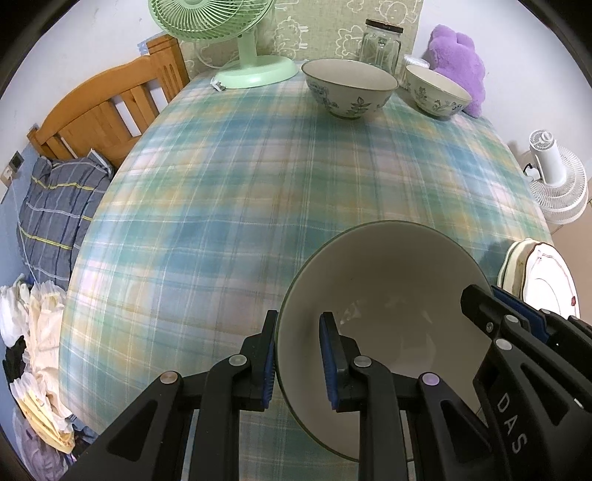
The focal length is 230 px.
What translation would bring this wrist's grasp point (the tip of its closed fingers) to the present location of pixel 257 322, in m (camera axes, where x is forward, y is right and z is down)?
(0.033, -0.030, 0.013)

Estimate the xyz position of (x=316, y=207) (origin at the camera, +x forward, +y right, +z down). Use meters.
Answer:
(0.203, 0.017, -0.046)

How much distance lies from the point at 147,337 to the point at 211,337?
0.062 m

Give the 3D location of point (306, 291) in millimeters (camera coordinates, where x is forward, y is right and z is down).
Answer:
(107, 4, 15)

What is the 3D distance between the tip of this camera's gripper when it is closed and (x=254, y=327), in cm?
4.8

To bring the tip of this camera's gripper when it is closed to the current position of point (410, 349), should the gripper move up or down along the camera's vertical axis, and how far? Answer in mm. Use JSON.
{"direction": "down", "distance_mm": 25}

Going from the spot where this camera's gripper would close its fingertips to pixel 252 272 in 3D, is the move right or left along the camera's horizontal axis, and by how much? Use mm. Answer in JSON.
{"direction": "left", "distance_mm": 36}

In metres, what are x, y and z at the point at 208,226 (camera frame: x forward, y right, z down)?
(0.196, -0.083, -0.029)

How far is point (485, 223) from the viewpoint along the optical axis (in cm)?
20.1

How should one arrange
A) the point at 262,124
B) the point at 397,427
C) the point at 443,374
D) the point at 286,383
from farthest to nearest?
the point at 262,124 → the point at 443,374 → the point at 286,383 → the point at 397,427

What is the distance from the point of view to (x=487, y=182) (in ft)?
0.755

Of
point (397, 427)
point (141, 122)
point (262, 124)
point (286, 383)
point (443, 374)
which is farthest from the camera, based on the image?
point (141, 122)

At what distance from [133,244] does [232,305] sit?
0.435 ft

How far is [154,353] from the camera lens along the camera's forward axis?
0.491 ft

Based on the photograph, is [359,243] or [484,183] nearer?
[359,243]

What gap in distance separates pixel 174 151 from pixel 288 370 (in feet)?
0.958

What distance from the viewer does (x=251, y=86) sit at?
312 mm

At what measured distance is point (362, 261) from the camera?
0.123m

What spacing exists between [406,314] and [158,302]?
0.635 ft

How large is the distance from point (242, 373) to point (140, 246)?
0.191 metres

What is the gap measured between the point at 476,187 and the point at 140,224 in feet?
1.350

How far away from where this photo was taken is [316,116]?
0.267m

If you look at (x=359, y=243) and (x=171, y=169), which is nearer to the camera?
(x=359, y=243)

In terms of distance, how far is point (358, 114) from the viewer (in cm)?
23.8

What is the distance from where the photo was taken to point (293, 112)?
0.271m

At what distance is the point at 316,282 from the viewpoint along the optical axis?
111mm

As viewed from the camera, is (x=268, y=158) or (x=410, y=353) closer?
(x=410, y=353)
